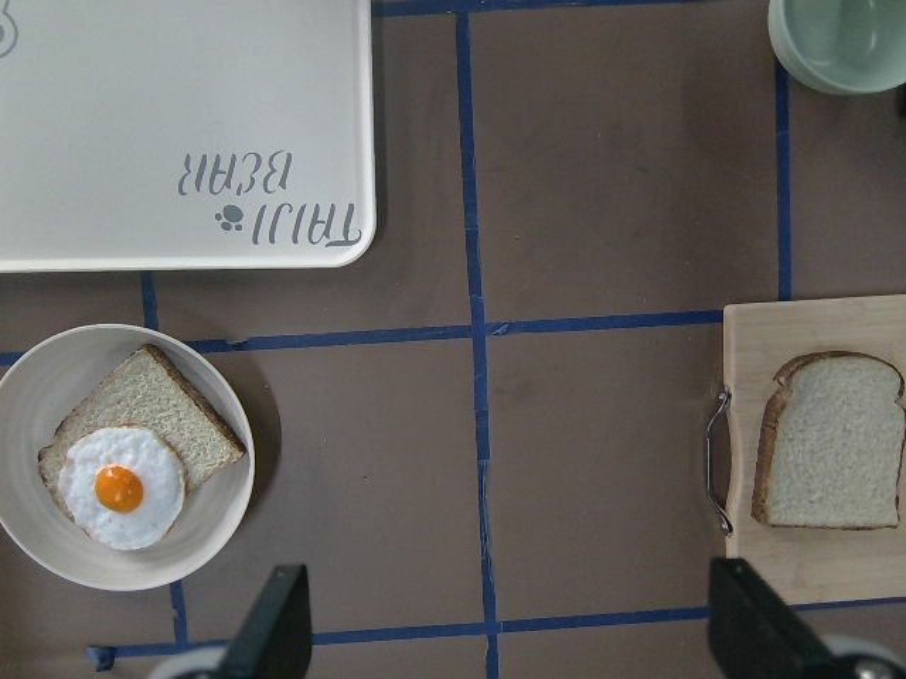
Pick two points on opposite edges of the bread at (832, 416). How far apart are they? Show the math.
Physical span ≈ 13.3 cm
Endpoints: (824, 526), (837, 351)
Span in pixels = √((837 − 824)² + (526 − 351)²) = 175 px
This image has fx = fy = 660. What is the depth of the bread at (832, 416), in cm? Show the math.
Depth = focal length × physical span ÷ span in pixels = 660 × 13.3 ÷ 175 = 50.2 cm
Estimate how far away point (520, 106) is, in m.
0.483
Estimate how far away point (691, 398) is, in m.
0.509
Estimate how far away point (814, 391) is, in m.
0.485
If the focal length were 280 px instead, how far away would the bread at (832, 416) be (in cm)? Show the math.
Depth = focal length × physical span ÷ span in pixels = 280 × 13.3 ÷ 175 = 21.3 cm
